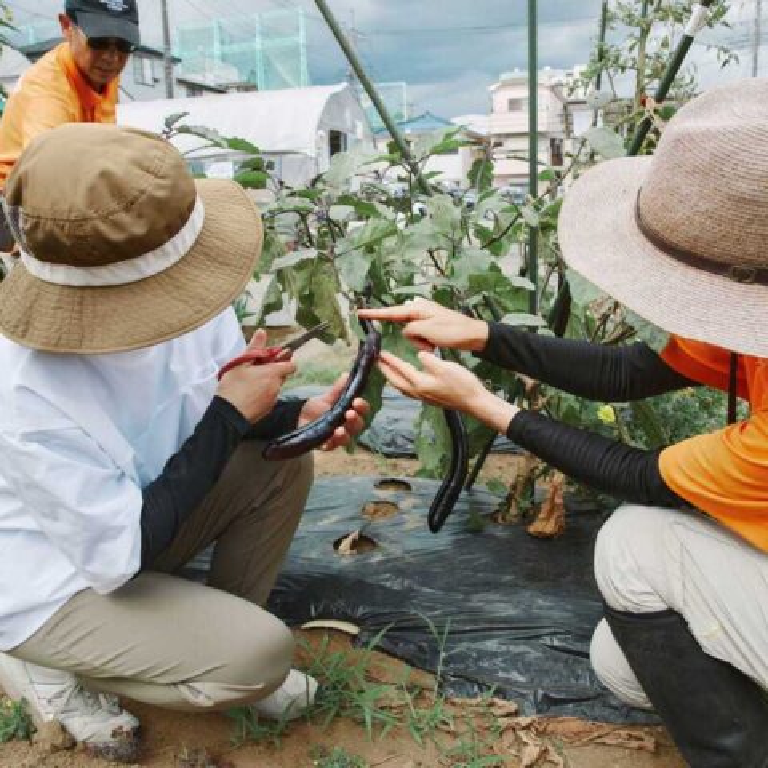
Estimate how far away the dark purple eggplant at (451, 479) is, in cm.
178.3
